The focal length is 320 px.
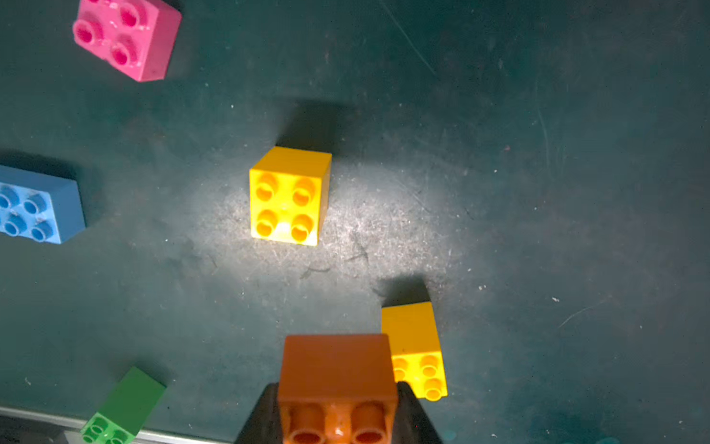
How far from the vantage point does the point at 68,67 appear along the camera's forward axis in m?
0.160

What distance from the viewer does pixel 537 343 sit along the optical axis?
21.8cm

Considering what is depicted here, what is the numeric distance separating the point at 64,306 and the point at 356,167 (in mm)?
247

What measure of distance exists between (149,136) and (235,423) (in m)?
0.231

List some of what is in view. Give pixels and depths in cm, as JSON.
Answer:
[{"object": "orange brick", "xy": [337, 375], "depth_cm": 8.5}]

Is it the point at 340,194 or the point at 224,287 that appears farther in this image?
the point at 224,287

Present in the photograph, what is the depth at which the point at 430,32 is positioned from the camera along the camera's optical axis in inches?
5.89

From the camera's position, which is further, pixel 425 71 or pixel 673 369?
pixel 673 369

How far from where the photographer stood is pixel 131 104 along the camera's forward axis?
0.547ft

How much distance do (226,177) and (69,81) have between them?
0.097 m

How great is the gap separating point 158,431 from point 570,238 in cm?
36.2

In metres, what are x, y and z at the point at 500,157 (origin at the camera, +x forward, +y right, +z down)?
(0.171, 0.073, -0.030)

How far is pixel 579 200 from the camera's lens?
178 millimetres

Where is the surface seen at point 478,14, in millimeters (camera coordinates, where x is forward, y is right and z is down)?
(146, 53, -85)

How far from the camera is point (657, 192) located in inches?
6.90

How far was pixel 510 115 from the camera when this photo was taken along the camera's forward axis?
6.40 inches

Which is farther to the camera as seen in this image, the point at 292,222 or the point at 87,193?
the point at 87,193

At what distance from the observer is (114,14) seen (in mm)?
132
